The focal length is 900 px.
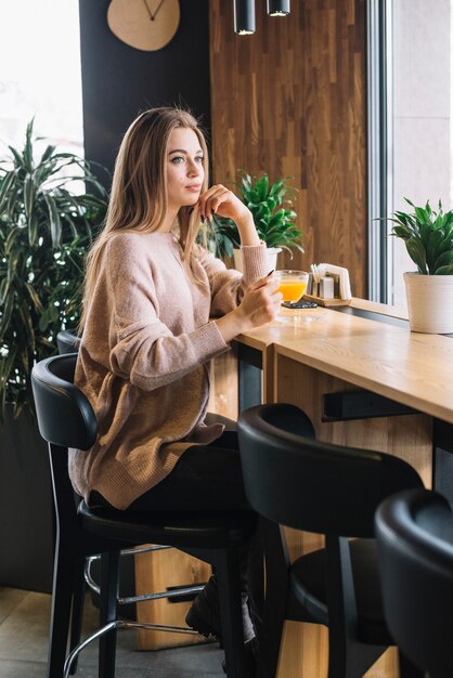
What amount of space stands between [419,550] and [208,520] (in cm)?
105

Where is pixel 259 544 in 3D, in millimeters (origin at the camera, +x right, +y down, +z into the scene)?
(83, 513, 2250)

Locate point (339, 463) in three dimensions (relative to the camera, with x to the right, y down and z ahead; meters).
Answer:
(0.17, 0.18, 1.32)

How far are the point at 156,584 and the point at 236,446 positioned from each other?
3.00 feet

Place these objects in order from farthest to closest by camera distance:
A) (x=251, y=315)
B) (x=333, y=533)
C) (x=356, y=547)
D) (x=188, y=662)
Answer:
(x=188, y=662), (x=251, y=315), (x=356, y=547), (x=333, y=533)

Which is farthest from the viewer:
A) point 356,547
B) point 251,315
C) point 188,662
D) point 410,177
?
point 410,177

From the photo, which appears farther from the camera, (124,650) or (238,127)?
(238,127)

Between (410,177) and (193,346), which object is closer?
(193,346)

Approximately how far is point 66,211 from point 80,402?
1619 millimetres

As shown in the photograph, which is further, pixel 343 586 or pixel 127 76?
pixel 127 76

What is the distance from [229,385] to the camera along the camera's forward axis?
298 centimetres

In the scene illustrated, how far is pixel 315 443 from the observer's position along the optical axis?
4.47 feet

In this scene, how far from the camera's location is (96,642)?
3057 mm

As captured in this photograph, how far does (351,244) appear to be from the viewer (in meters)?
4.23

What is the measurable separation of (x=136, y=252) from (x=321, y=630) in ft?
3.42

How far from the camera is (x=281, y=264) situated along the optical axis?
14.3 feet

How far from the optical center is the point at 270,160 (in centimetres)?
436

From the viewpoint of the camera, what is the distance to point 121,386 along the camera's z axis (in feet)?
7.16

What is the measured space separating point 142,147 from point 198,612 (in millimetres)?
1252

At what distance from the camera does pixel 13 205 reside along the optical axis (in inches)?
133

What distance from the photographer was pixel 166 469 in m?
2.03

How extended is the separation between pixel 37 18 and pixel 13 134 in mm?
597

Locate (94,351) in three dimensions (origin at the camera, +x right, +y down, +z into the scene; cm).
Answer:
(-32, 3, 220)
